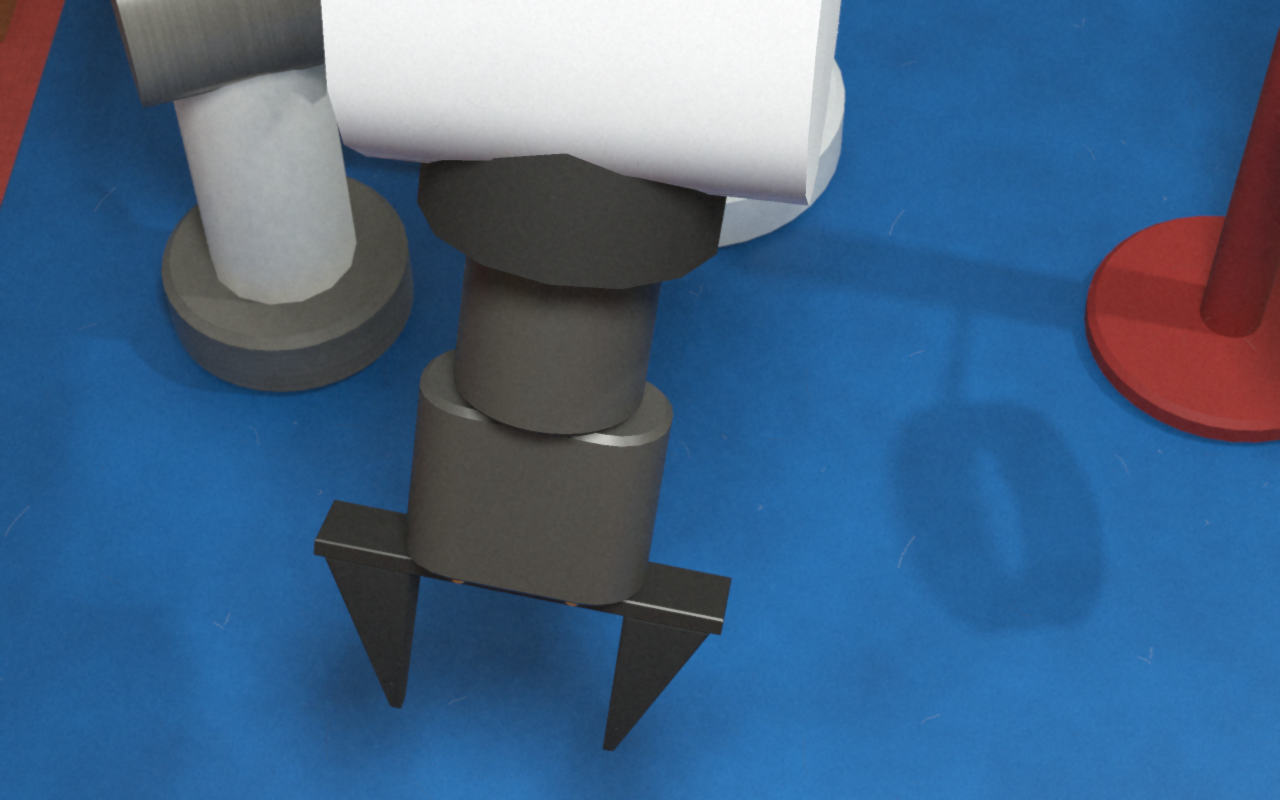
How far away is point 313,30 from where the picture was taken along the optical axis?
0.813m

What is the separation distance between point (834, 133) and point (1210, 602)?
0.881 ft

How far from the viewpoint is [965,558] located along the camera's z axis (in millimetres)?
890

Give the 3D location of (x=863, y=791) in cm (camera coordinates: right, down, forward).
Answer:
(8.3, 14.5, 82.6)

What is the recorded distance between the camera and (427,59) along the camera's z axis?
0.532 m

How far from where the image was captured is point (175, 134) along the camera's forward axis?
1044 mm

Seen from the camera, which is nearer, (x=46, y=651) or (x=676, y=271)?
(x=676, y=271)

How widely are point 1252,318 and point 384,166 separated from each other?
1.287ft

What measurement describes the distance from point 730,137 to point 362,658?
391 millimetres

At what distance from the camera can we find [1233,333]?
3.082 feet

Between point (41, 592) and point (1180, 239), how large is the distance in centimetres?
50.3

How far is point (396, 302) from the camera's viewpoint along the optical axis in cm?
94.6

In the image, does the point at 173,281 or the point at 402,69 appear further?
the point at 173,281

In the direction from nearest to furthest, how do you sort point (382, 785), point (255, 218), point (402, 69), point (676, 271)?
point (402, 69) < point (676, 271) < point (382, 785) < point (255, 218)

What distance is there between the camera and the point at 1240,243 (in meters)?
0.900

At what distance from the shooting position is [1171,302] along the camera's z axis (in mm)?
954

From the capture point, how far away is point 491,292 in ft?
1.956

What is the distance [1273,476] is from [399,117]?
0.495 meters

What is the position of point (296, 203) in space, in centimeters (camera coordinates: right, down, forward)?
(-13.7, -7.8, 89.0)

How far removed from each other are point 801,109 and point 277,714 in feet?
1.359

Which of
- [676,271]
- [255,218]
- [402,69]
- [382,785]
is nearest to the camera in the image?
[402,69]

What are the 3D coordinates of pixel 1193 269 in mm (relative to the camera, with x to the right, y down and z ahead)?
(239, -56, 966)

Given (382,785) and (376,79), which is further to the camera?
(382,785)
